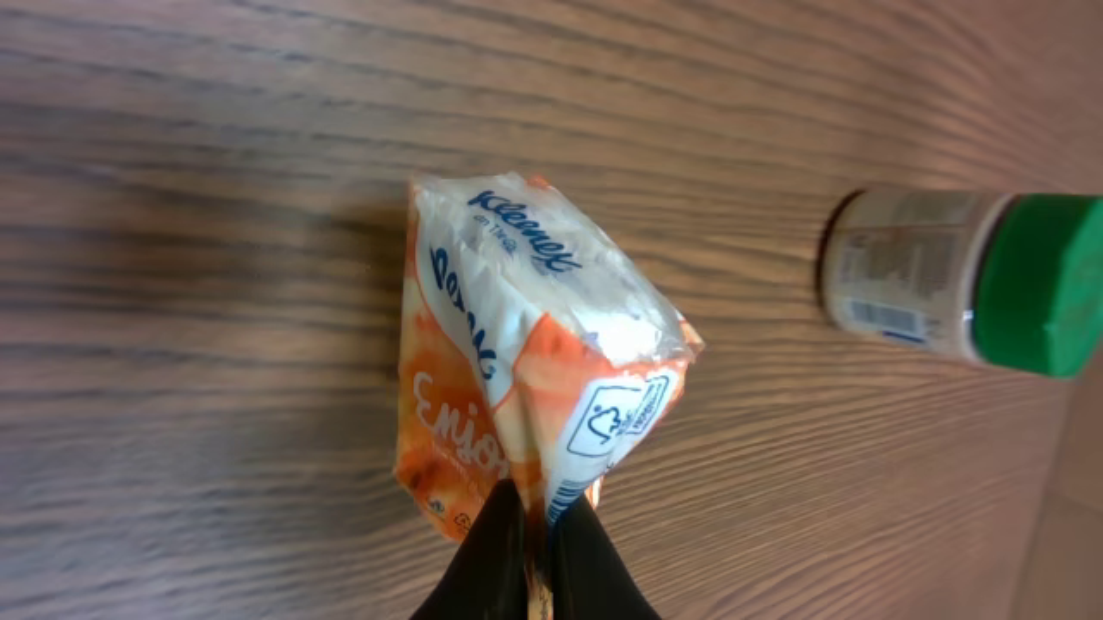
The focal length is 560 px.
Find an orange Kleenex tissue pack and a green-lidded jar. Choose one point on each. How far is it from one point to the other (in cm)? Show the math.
Orange Kleenex tissue pack: at (548, 345), depth ≈ 7.4 cm
Green-lidded jar: at (962, 269), depth ≈ 20.4 cm
Difference across the image ≈ 15.4 cm
Depth difference = 20.4 - 7.4 = 13.0 cm
Straight-line distance = √(difference across the image² + depth difference²) = √(15.4² + 13.0²) = 20.2 cm
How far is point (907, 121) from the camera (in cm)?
26.9
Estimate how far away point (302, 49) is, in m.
0.124
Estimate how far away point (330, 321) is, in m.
0.139
